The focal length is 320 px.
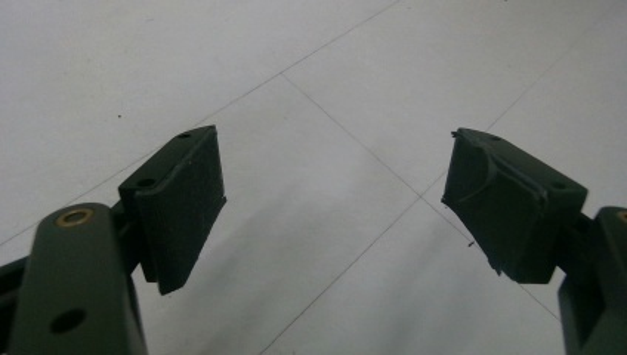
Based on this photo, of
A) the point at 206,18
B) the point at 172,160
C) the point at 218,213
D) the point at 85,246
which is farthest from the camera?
the point at 206,18

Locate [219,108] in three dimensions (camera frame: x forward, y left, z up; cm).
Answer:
(15.4, 4.5, 3.3)

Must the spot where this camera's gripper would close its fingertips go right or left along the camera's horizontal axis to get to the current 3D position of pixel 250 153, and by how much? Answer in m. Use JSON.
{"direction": "left", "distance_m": 0.033}

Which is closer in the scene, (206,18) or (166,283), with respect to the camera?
(166,283)

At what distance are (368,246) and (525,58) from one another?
148 mm

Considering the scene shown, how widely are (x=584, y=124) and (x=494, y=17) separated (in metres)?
0.084

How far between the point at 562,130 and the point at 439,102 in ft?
0.206

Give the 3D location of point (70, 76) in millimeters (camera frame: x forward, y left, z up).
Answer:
(158, 121, 50)

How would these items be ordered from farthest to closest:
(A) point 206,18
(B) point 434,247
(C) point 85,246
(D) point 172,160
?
(A) point 206,18 → (B) point 434,247 → (D) point 172,160 → (C) point 85,246

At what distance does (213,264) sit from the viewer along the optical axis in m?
0.121

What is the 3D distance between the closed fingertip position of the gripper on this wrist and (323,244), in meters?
0.036

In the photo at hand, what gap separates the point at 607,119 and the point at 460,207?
0.132m

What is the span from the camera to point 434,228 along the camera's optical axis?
13.2cm

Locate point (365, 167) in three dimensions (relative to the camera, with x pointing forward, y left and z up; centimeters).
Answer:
(14.4, -2.3, 0.4)

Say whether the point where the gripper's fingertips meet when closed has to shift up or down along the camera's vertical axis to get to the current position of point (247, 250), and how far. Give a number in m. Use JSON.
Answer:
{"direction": "down", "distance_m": 0.033}

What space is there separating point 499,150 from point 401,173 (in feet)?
0.201

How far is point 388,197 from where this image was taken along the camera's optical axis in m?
0.138

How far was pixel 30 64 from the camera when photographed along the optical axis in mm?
160

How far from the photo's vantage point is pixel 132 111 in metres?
0.150

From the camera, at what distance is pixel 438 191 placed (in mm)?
140

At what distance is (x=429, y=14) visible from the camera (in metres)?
0.194

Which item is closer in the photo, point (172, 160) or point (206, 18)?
point (172, 160)

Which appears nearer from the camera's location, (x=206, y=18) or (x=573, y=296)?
(x=573, y=296)

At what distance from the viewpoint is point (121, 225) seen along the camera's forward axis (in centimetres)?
7.5

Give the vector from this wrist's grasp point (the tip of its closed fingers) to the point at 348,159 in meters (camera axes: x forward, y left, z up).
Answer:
(0.038, -0.011, 0.004)

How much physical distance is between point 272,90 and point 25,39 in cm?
13.3

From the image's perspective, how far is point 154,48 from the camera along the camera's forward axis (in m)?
0.170
